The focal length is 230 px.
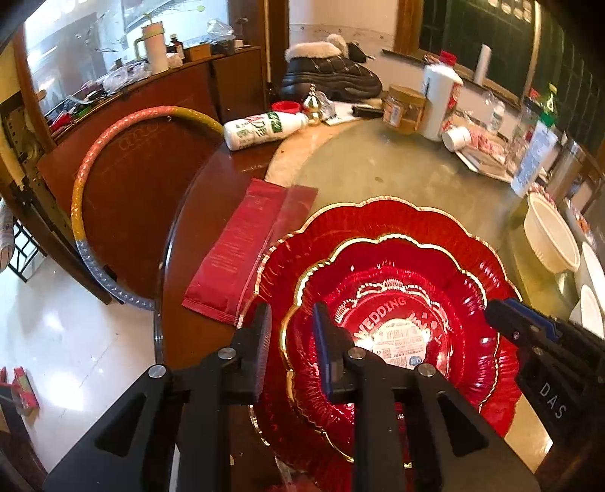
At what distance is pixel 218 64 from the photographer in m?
0.862

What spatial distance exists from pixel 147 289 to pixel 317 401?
3.763ft

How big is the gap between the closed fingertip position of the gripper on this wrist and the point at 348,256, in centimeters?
5.9

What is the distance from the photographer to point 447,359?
13.3 cm

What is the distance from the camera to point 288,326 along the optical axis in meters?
0.131

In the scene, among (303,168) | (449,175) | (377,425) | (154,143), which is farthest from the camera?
(154,143)

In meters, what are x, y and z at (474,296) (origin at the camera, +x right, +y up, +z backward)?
(0.146, -0.038, -0.140)

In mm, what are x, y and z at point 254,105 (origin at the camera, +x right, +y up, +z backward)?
(-228, 885, -1242)

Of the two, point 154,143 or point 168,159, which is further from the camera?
point 168,159

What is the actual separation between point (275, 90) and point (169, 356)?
1621 millimetres

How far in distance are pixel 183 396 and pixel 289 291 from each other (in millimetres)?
90

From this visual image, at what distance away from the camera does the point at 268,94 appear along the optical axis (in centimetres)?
129.5

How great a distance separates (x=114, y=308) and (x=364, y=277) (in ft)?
4.244

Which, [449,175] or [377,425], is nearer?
[377,425]

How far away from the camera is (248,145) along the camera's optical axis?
34.8 cm

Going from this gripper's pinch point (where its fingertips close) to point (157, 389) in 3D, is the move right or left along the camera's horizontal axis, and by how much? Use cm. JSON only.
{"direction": "left", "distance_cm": 4.2}

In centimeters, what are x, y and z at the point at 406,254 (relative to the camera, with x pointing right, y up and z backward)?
(9.0, -0.5, -16.7)

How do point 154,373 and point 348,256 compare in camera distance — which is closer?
point 154,373

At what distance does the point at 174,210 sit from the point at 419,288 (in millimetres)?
1080

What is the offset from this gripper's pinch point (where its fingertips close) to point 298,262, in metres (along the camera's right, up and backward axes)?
(0.005, 0.026, -0.018)

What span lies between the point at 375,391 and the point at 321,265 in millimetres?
102

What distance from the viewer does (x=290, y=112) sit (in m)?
0.364

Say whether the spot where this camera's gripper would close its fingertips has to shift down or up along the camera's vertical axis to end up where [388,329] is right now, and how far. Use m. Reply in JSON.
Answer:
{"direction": "down", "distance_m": 0.022}

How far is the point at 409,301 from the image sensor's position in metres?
0.158

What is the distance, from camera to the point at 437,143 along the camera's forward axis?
0.384 meters

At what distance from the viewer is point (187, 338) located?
0.185 m

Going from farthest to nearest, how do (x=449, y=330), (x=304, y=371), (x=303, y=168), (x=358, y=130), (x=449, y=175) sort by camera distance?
(x=358, y=130)
(x=449, y=175)
(x=303, y=168)
(x=449, y=330)
(x=304, y=371)
